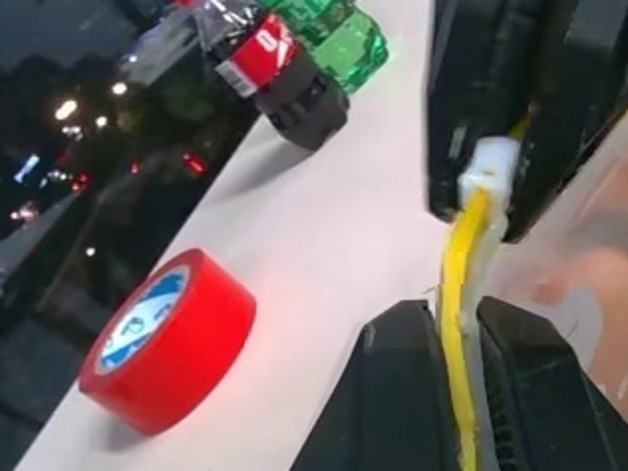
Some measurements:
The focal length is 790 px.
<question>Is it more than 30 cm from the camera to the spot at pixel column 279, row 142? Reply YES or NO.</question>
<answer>YES.</answer>
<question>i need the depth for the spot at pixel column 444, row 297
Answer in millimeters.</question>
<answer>About 86 mm.</answer>
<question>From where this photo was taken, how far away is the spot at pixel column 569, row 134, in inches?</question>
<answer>About 3.6 in.</answer>
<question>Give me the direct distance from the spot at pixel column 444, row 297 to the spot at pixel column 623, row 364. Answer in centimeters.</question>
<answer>About 14.6 cm.</answer>
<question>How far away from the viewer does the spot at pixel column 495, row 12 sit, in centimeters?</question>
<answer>About 9.4 cm.</answer>
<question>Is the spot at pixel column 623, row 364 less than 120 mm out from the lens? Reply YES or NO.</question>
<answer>NO.</answer>
